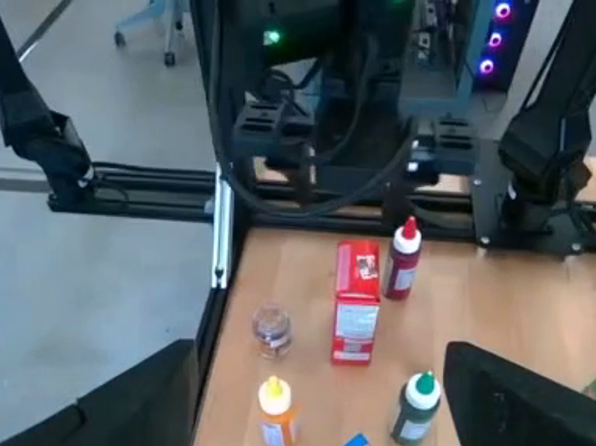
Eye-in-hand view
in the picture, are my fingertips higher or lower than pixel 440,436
The fingertips are higher in the picture.
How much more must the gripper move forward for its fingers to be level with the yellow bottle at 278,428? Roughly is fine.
The yellow bottle at 278,428 is 28 centimeters ahead.
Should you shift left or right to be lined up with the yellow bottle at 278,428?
Confirmed: left.
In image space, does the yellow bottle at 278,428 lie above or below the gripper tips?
The yellow bottle at 278,428 appears below the gripper tips in the image.
